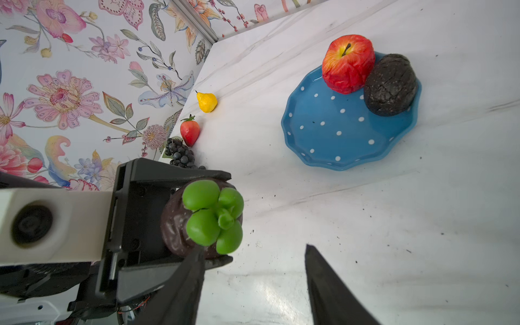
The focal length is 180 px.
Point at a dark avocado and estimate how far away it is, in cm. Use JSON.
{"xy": [390, 85], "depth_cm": 21.5}
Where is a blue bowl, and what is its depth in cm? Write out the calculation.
Location: (338, 137)
Opposite edges: (284, 112), (410, 129)
Size in the image = sqrt((410 - 284)**2 + (129 - 112)**2) = 127 px
True size ~ 18.9 cm
Distance from the camera = focal length * true size / size in the image = 180 * 18.9 / 127 = 26.8 cm
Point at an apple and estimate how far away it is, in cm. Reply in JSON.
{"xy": [349, 60], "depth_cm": 24.9}
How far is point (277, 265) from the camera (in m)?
0.285
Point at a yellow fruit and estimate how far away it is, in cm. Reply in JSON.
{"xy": [206, 99], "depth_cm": 51.7}
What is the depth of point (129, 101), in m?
0.615
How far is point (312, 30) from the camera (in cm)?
41.5
